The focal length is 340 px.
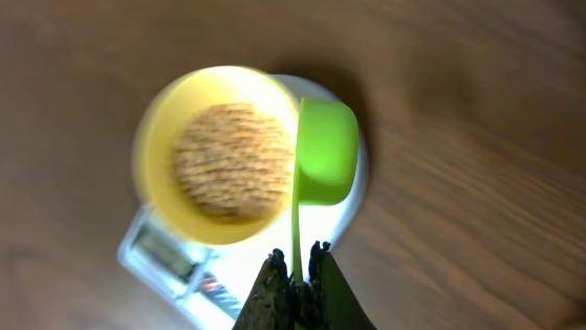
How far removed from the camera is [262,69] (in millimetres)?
307

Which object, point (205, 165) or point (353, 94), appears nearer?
point (205, 165)

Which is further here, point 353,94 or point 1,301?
point 1,301

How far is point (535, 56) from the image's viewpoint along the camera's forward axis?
0.264m

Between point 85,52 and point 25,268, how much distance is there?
23.1 cm

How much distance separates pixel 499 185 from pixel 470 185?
0.021 meters

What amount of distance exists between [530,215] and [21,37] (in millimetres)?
522

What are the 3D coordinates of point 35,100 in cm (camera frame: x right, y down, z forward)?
(-27.6, -7.0, 35.6)

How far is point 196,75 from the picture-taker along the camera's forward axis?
0.230 m

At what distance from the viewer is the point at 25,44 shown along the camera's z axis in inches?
14.32

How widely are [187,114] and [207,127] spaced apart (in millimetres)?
17

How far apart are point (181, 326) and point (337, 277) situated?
0.927 ft

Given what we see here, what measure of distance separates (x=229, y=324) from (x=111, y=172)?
7.25 inches

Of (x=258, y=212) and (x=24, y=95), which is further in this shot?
(x=24, y=95)

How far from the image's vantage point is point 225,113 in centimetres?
26.1

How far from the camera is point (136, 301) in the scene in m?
0.317

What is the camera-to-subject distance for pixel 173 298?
29.4 centimetres

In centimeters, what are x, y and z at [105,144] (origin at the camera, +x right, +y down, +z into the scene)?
(-18.7, -2.1, 33.5)

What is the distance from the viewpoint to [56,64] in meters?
0.354

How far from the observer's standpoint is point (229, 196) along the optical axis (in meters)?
0.254

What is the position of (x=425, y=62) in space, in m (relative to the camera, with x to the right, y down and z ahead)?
(0.109, -0.085, 0.280)

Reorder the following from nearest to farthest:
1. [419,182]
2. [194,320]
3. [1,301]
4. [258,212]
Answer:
[258,212] < [419,182] < [194,320] < [1,301]

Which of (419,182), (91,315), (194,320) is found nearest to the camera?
(419,182)
